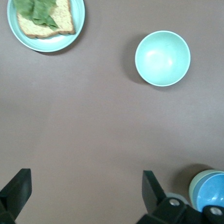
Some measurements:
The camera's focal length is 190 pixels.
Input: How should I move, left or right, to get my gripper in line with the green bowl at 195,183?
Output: right
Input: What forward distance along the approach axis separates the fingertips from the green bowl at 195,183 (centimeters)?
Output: 31.3
